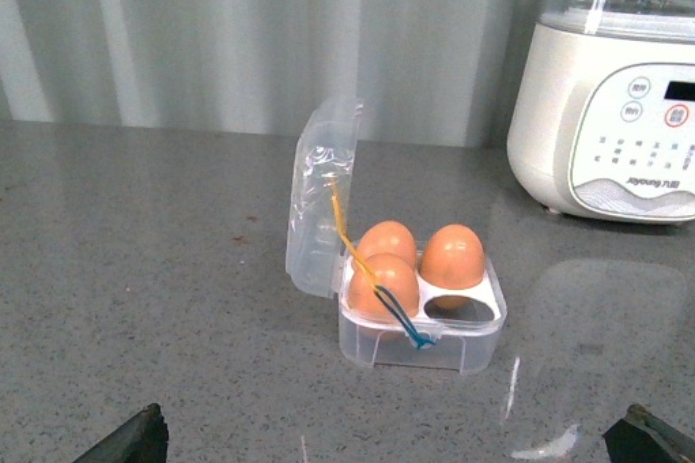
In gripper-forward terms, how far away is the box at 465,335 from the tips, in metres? Approximately 0.181 m.
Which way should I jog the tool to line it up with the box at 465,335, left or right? Right.
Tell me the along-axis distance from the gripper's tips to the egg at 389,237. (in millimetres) Approximately 246 mm.
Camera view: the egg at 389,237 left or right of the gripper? Right.
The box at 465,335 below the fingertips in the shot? No.
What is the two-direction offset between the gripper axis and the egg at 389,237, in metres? 0.024 m right / 0.064 m down.
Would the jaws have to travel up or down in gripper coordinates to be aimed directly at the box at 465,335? Down.
